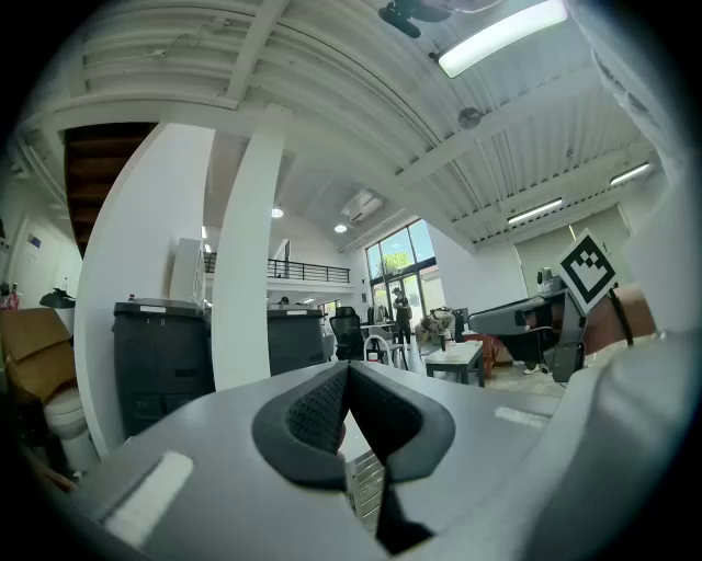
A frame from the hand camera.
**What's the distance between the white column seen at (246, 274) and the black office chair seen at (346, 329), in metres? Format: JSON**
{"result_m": 1.953}

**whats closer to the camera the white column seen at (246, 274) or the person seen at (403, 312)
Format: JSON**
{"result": "white column"}

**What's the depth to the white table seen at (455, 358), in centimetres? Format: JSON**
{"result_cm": 119.2}

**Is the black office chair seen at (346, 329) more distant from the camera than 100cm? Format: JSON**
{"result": true}

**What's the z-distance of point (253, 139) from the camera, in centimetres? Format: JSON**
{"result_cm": 71.1}

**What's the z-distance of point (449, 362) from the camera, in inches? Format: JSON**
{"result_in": 47.4}

